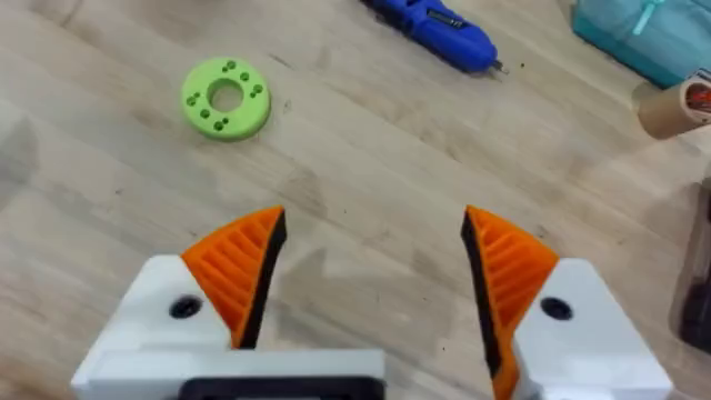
Input: Quick check: how far is the point at (x=93, y=243) from the point at (x=107, y=59), in cm?
Output: Approximately 13.5 centimeters
Input: From the camera, how far is the point at (x=112, y=73), in cm?
Output: Approximately 29.8 centimeters
Input: Looking at this photo, what's the depth of the point at (x=91, y=52), in cm?
Output: Approximately 29.8 centimeters
Input: From where this photo was taken, how far away is the point at (x=259, y=28), in cm?
Output: Approximately 31.8 centimeters
Input: Guess how far the point at (x=107, y=59) is from the lens. (Unit: cm)
Output: Approximately 29.9 centimeters
Input: Work out how far the point at (x=1, y=252) is from the point at (x=112, y=73). (Unit: cm)
Output: Approximately 14.5 centimeters
